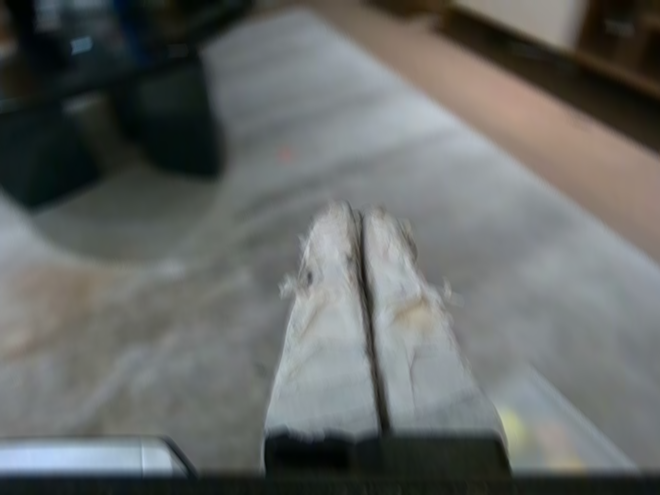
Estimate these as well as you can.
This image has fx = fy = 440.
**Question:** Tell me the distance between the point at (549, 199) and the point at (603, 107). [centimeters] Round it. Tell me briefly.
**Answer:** Looks like 48 centimetres.

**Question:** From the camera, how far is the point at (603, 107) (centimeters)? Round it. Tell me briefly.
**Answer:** Roughly 127 centimetres from the viewpoint.

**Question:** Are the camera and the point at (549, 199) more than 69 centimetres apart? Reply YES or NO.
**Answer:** YES.

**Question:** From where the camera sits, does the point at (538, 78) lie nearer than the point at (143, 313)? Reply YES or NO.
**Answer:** NO.

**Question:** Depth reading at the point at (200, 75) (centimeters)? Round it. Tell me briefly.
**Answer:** About 96 centimetres from the camera.

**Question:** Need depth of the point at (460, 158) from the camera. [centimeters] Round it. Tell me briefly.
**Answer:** 117 centimetres from the camera.

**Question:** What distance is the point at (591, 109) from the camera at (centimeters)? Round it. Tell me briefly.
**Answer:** 127 centimetres from the camera.

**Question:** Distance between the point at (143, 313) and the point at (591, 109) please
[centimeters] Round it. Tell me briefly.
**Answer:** Around 130 centimetres, point to point.

